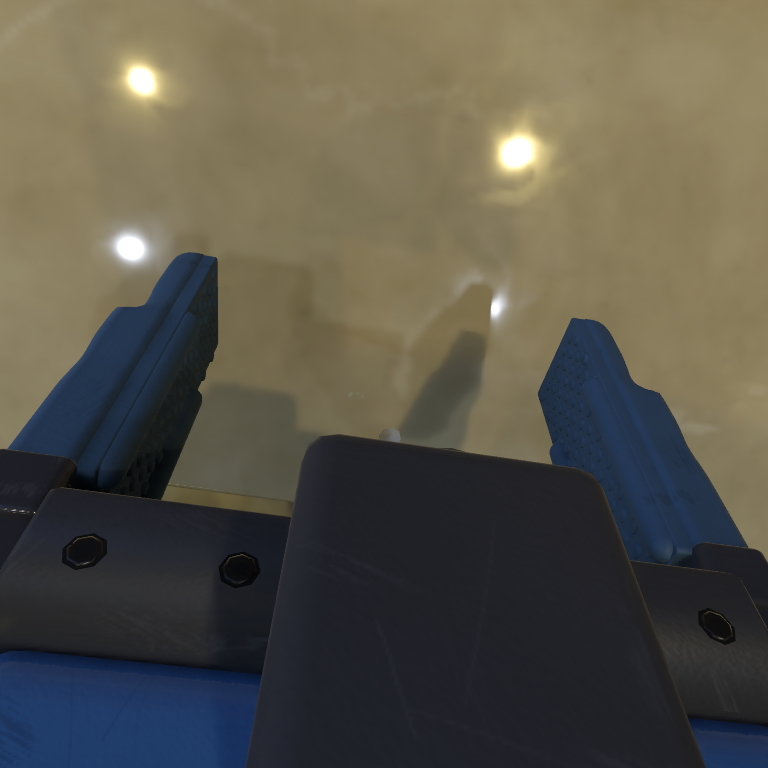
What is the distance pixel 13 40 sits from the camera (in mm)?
188

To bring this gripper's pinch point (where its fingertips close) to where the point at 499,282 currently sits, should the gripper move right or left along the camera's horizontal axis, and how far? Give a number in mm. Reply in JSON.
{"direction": "right", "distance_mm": 42}

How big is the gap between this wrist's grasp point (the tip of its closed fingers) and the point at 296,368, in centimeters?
7.1

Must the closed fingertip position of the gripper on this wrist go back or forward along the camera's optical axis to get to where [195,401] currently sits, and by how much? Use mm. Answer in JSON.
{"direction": "back", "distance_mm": 23}

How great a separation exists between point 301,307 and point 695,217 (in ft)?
0.502

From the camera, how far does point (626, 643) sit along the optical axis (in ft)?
0.144

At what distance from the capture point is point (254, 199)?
0.203m

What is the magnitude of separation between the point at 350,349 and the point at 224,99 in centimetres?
9.8

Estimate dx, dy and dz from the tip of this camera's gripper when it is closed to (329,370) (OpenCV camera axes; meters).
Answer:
(-0.023, 0.010, 0.061)

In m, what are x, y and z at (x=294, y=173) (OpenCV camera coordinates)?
(-0.032, -0.076, 0.202)

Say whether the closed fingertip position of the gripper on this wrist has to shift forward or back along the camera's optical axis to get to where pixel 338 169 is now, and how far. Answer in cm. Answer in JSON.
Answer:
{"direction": "forward", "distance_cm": 4.5}

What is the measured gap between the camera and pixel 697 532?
0.320 ft

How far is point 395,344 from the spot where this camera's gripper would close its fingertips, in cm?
6.0

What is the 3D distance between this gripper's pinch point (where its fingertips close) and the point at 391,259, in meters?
0.062

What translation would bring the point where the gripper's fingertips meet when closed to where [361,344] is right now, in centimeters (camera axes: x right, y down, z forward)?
(-1.1, 0.0, 6.0)

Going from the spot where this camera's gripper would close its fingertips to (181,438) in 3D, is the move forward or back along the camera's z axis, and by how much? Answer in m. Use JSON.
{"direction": "back", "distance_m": 0.032}

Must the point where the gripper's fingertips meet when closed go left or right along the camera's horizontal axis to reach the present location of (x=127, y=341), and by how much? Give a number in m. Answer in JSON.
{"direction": "left", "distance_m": 0.052}

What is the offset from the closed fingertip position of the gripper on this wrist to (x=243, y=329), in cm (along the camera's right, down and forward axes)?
(-5.5, -0.6, 5.6)

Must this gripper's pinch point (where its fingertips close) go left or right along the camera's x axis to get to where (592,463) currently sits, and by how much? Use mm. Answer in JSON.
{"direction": "right", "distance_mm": 46}
